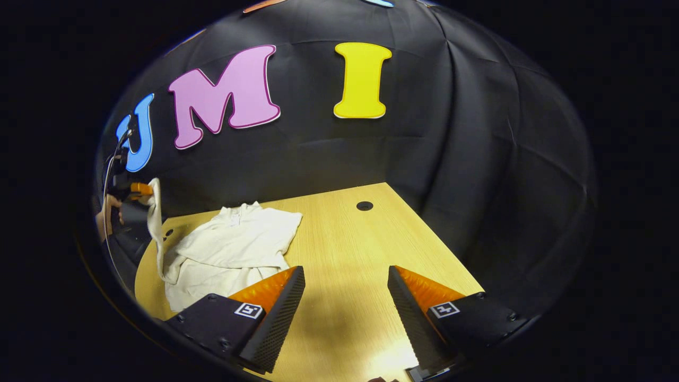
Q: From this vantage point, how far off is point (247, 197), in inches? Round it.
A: Close to 24 in.
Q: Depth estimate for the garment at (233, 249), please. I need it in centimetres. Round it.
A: About 40 cm from the camera.
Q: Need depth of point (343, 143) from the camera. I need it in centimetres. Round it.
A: It's roughly 56 cm from the lens.
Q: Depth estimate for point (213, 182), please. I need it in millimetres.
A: Close to 519 mm.
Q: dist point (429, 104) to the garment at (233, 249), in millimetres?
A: Close to 890 mm.
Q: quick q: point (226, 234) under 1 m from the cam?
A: Yes.
